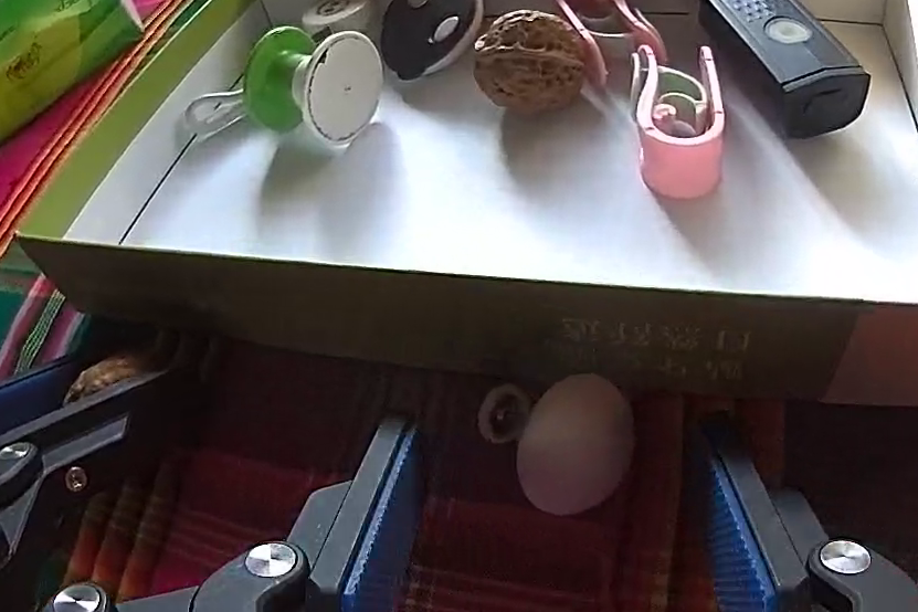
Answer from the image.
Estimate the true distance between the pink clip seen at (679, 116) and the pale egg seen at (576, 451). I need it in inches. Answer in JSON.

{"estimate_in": 3.8}

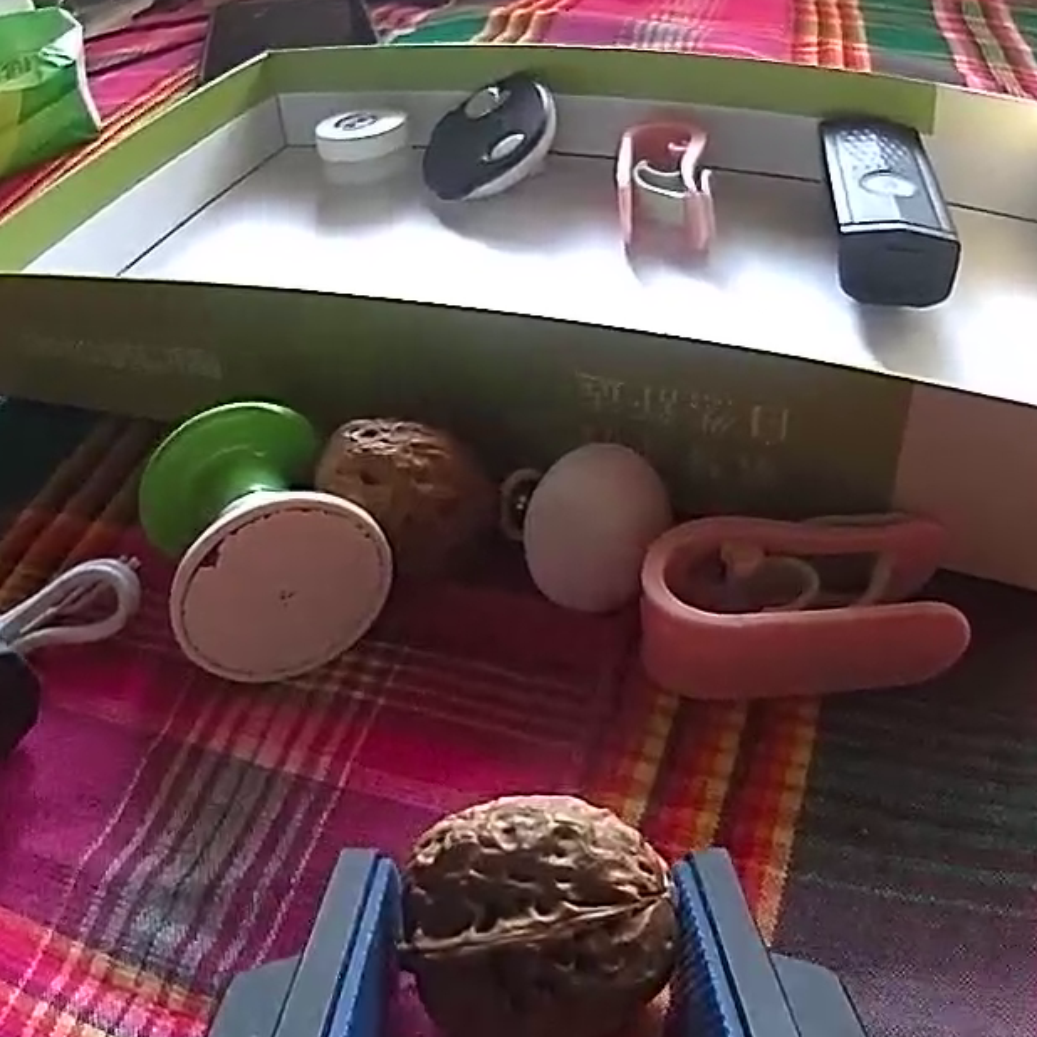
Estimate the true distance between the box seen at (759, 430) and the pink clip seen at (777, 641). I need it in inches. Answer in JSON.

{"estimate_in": 1.4}

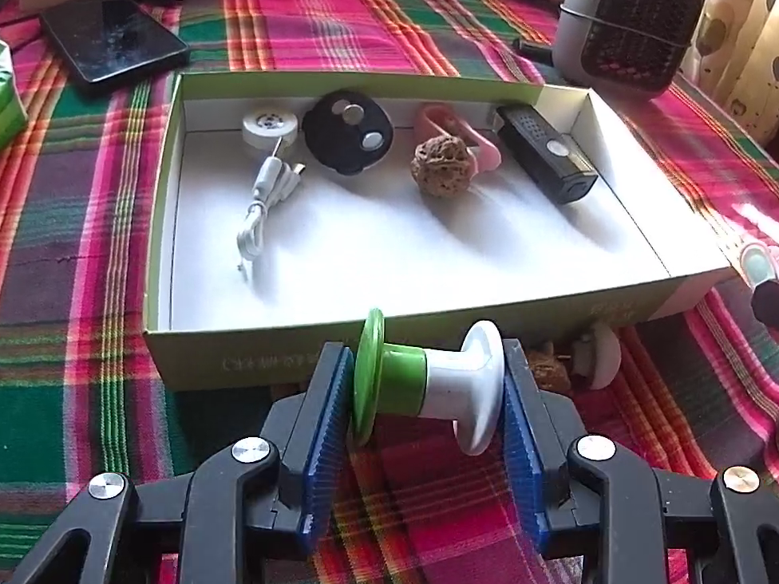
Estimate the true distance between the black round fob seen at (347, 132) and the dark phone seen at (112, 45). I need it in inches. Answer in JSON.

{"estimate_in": 7.4}

